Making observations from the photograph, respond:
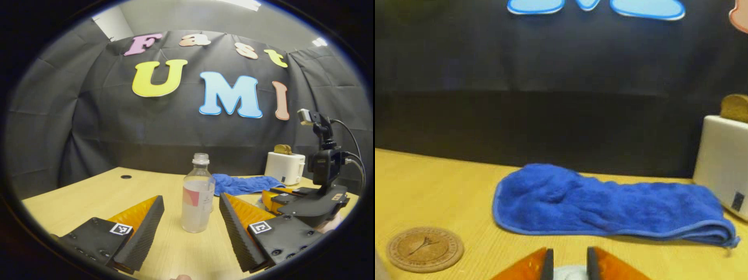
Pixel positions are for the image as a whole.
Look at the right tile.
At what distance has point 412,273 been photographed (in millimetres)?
183

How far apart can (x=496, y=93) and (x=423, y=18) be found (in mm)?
291

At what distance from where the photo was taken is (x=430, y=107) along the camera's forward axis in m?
0.53

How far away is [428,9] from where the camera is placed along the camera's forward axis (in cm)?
47.7

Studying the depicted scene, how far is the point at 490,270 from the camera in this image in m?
0.21

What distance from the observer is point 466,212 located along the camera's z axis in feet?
1.05

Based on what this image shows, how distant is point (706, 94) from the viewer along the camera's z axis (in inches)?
18.88

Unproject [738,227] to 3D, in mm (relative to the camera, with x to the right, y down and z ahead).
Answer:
(247, 140, 282)

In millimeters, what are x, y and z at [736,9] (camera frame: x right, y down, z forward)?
(423, -361, 443)

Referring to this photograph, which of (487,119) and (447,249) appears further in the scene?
(487,119)

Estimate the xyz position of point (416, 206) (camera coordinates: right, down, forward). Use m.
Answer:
(-0.209, 0.108, 0.319)

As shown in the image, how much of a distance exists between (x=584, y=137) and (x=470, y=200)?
26.1 centimetres

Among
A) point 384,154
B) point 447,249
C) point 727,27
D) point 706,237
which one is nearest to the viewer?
point 447,249

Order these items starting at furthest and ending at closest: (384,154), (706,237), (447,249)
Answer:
(384,154) → (706,237) → (447,249)

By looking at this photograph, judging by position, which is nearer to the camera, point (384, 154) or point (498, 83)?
point (498, 83)

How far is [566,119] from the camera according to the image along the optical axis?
0.51 m

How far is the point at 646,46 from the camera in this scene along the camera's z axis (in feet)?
1.53

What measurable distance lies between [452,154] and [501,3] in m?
0.40

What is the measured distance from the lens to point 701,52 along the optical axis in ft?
1.52

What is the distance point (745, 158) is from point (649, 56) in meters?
0.29

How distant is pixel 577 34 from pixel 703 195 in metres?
0.40

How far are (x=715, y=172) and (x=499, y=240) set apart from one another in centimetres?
36.7

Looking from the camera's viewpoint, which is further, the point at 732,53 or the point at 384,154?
the point at 384,154
